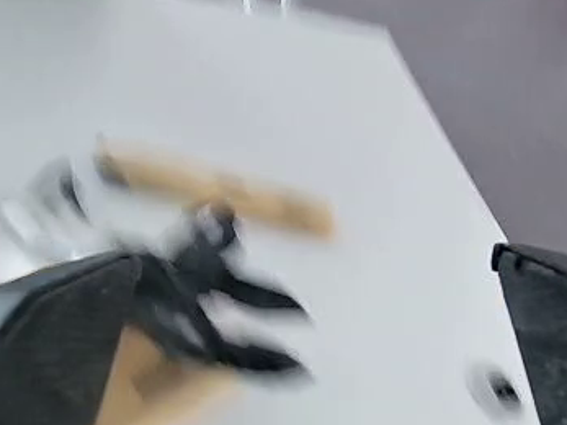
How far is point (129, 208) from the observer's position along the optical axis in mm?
457

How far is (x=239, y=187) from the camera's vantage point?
1.619 feet

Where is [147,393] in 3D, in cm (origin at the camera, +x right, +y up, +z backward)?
(-9.1, -12.3, -35.0)

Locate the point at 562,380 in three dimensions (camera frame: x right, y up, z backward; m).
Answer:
(0.043, -0.026, -0.073)

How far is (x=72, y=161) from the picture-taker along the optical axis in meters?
0.477

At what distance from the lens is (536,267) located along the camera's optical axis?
3.25 inches

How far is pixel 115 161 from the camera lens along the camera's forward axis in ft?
1.589

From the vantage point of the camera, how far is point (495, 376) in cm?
43.2

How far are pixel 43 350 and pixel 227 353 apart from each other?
231 millimetres

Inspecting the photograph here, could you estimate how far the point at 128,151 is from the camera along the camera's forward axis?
49.6 cm

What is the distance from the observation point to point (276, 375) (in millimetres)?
304

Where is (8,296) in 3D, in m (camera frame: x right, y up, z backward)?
(-0.038, -0.012, -0.074)

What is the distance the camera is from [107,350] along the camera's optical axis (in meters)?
0.093
